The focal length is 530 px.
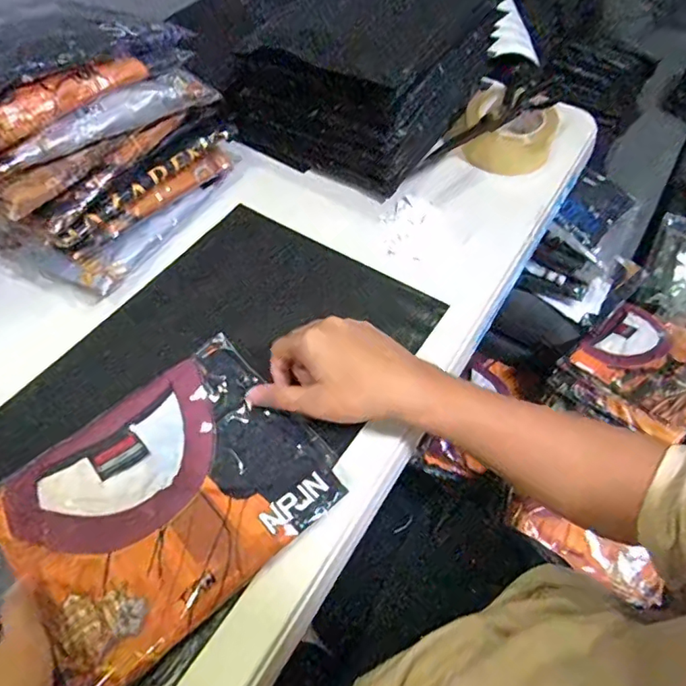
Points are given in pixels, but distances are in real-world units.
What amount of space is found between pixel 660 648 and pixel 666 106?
49.67 inches

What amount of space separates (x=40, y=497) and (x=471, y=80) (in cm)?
63.5

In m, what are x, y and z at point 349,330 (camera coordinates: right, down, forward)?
(0.007, -0.012, 0.450)

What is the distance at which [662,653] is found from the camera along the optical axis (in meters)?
0.34

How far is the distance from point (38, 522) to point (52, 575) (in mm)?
43

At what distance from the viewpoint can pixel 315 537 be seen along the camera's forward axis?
45.4cm

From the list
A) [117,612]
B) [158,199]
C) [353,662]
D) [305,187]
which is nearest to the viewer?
[117,612]

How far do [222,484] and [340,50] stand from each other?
43.3 centimetres

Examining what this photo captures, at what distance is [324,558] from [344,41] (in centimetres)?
49.0

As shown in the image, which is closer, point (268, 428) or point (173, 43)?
point (268, 428)

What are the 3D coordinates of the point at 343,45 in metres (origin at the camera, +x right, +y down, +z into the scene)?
(0.001, -0.303, 0.528)

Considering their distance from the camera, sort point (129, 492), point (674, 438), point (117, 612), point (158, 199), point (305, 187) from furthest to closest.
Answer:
point (674, 438)
point (305, 187)
point (158, 199)
point (129, 492)
point (117, 612)

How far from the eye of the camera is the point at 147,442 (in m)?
0.46

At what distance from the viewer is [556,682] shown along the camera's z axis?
15.11 inches

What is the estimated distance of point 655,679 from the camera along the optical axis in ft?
1.07

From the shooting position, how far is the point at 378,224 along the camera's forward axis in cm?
60.1

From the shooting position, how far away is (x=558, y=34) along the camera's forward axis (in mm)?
1040

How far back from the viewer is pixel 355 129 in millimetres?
581

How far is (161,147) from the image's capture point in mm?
574

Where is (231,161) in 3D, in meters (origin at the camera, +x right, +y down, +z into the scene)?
(-0.132, -0.219, 0.637)

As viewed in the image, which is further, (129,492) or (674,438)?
(674,438)

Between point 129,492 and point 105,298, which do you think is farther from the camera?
point 105,298

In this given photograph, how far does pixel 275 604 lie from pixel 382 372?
0.655 ft
